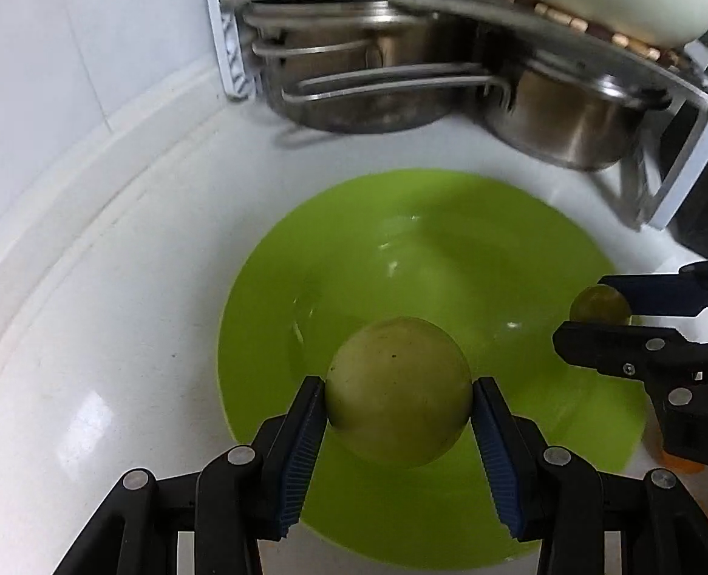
Input: For this image, determine the depth of the surface at <201, 224>. Give it in cm.
Output: roughly 24.8 cm
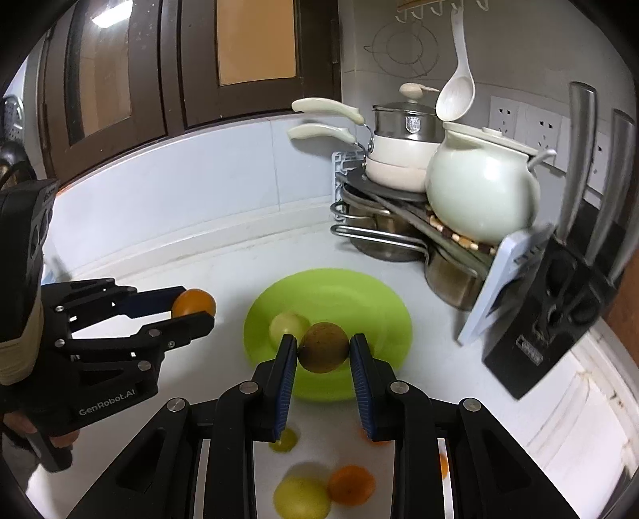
Input: For this image, determine the depth of the surface at <352, 189>. Give it in cm.
Output: roughly 43.6 cm
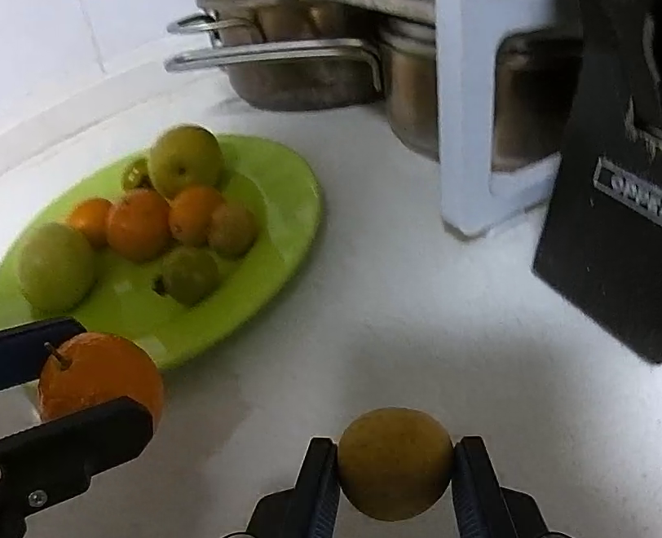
Input: For this image, determine the depth of the surface at <2, 324>. Give it in cm.
Output: roughly 25.1 cm
